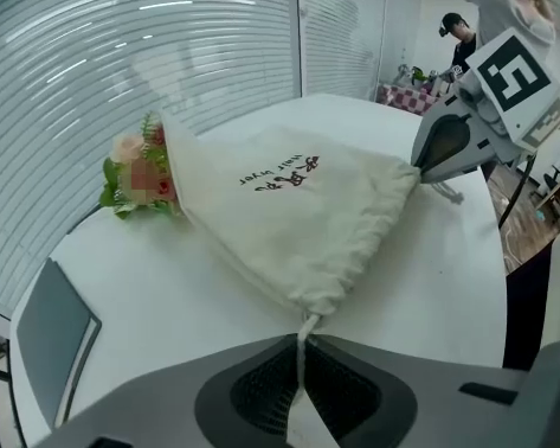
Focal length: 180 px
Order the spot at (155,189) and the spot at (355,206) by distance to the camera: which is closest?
spot at (355,206)
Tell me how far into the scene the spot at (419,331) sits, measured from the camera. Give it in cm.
9.3
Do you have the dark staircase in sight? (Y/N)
N.
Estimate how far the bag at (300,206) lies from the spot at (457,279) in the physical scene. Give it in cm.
16.7
